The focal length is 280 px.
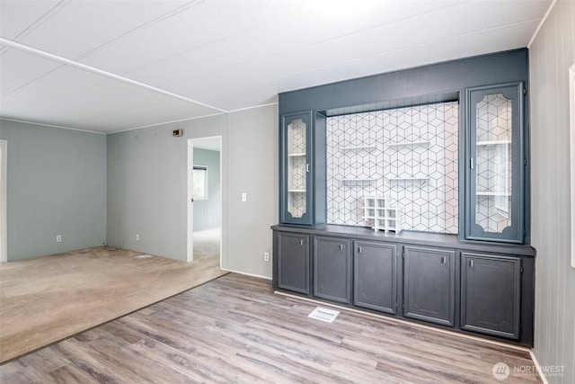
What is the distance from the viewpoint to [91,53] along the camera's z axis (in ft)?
8.02

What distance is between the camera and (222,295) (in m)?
3.46

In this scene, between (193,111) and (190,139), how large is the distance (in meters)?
0.67

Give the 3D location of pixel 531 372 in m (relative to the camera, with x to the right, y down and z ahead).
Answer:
(1.75, 1.29, 2.02)

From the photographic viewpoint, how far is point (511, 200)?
238 centimetres

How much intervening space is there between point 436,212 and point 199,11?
9.24 ft

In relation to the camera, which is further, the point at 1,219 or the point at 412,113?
the point at 1,219

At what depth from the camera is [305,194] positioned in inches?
134

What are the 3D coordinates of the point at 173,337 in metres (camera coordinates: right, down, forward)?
(-1.01, 1.29, 2.49)

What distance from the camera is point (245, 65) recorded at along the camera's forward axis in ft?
8.86

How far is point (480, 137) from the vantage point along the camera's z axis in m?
2.53

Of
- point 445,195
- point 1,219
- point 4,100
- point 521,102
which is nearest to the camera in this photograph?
point 521,102

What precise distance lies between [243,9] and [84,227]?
6.06 meters

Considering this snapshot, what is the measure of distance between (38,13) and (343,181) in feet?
10.0

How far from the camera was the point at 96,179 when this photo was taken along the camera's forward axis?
6.16 m

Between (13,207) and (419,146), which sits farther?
(13,207)

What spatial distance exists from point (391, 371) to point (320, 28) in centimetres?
256

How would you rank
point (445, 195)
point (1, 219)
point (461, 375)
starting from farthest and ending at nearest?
1. point (1, 219)
2. point (445, 195)
3. point (461, 375)

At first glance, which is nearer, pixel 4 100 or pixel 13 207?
pixel 4 100

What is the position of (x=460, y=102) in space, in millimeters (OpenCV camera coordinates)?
(1581, -813, 2570)

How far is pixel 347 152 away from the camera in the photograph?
11.5 ft

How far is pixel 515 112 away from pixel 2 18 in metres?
3.92

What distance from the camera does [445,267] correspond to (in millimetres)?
2535
